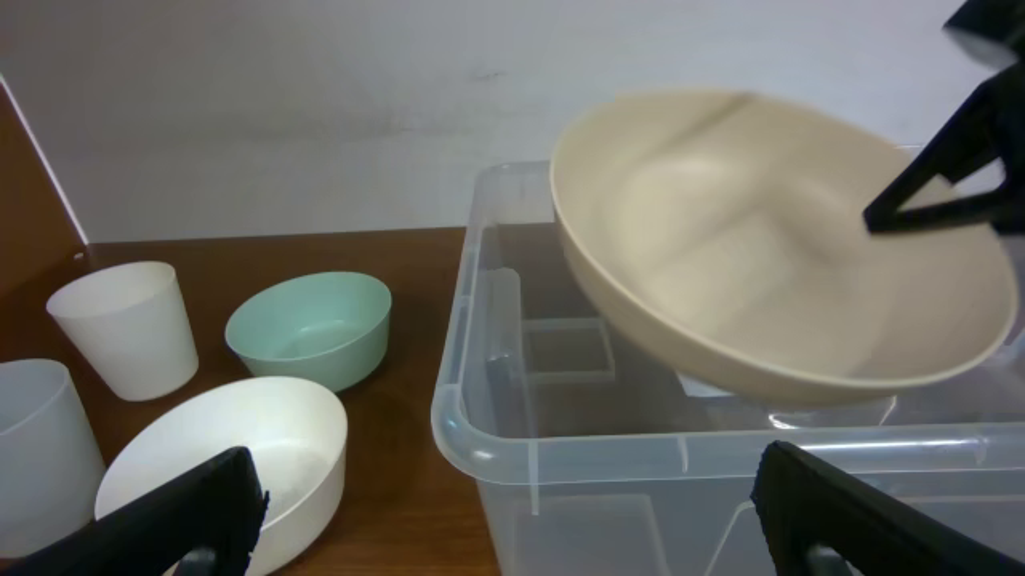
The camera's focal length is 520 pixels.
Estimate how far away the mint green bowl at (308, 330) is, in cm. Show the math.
Actual span ~ 11.7 cm
Edges: (236, 310), (387, 340)
Span in the image = sqrt((387 - 236)**2 + (340 - 310)**2) = 154 px
Depth = focal length * actual span / span in the image = 520 * 11.7 / 154 = 39.5 cm
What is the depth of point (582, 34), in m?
0.531
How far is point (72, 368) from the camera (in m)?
0.420
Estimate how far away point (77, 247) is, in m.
0.638
